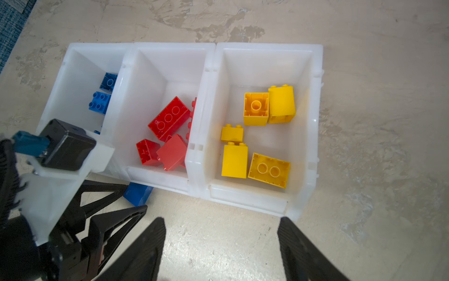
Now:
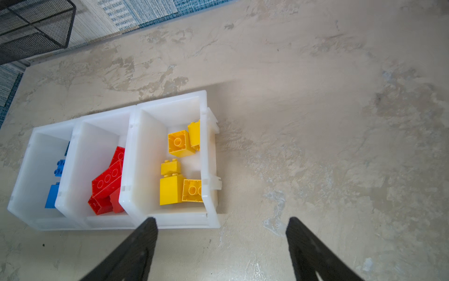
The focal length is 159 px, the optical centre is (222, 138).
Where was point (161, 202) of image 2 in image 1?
[223, 173]
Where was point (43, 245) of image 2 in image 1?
hidden
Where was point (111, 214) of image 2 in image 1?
[160, 170]
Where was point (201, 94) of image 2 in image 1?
[315, 49]
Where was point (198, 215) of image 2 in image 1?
[273, 201]
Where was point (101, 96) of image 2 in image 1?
[146, 28]
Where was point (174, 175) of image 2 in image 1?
[242, 145]
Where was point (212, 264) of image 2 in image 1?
[268, 254]
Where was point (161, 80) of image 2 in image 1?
[228, 25]
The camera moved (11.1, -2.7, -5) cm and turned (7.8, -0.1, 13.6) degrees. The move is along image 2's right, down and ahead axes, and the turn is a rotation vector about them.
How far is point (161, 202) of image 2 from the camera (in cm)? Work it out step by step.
In image 1: (223, 173)
Lens distortion: small
Without the rotation = (223, 173) rotated by (-7.8, 0.1, -13.6) degrees = (234, 195)
Disparity in x = 234 - 161 = 73 px
Pixels from centre = 234 - 222 = 12 px
Depth = (focal length * move right - pixels from centre * move ahead) / disparity = (159 * 11.1 - 12 * (-5)) / 73 = (1764.9 - (-60)) / 73 = 1824.9 / 73 = 25.0 cm
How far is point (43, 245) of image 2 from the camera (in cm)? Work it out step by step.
In image 1: hidden, so can't triangulate
Estimated depth: about 32.5 cm
